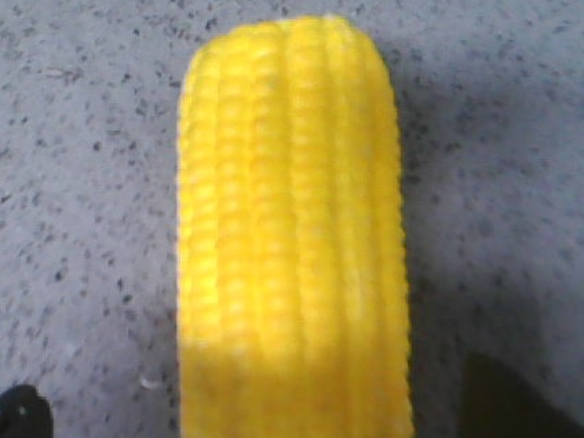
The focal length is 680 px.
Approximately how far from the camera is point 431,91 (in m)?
0.19

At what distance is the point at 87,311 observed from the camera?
0.17 metres

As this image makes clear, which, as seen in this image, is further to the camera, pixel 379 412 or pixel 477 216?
pixel 477 216

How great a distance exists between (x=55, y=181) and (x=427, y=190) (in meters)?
0.10

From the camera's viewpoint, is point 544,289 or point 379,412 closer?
point 379,412

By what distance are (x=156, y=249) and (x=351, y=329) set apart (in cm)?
6.7

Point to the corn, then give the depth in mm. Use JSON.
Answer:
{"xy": [295, 303], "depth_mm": 130}

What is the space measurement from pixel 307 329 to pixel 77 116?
94 millimetres

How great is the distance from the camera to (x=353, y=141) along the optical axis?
14.0 centimetres

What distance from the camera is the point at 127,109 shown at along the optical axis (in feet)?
0.60

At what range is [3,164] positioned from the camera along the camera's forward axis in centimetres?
17.7

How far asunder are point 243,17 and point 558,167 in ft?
0.32

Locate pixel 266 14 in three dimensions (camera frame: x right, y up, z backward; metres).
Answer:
(-0.007, 0.058, -0.194)

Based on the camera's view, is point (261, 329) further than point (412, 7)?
No

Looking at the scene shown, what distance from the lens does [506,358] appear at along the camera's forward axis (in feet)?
0.59

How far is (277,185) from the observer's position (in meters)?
0.14

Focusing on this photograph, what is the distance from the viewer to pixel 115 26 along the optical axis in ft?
0.62

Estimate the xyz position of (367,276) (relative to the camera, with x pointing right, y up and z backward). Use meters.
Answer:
(0.015, -0.011, -0.135)
